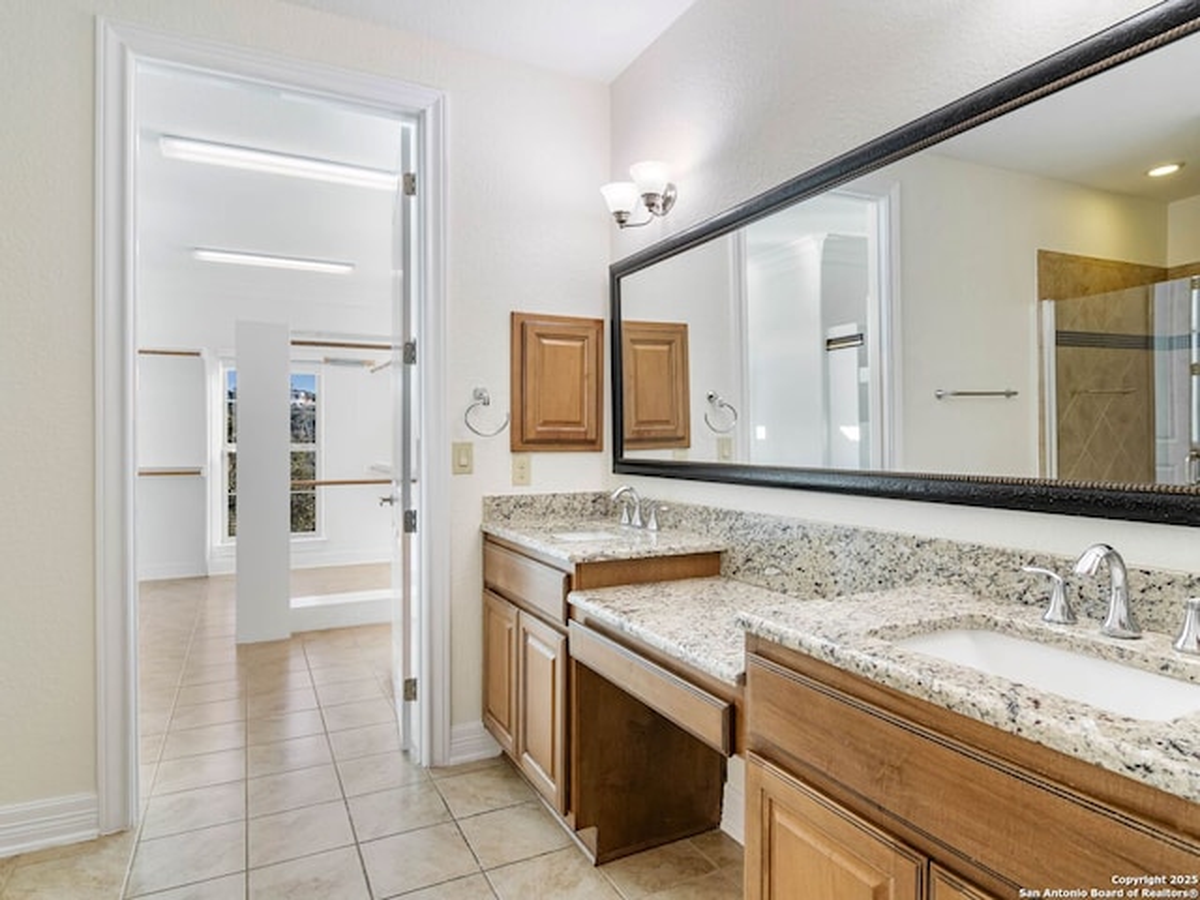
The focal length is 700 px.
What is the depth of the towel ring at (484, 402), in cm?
265.6
